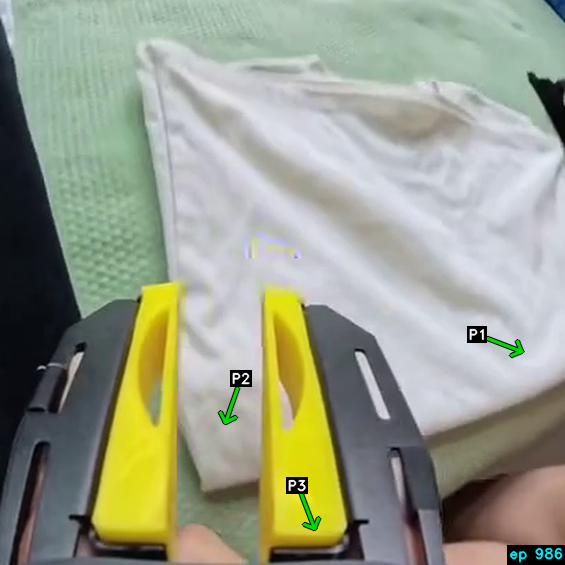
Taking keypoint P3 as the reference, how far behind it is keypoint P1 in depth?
0.263m

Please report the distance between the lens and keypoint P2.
0.228m

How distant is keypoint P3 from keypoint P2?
0.177m

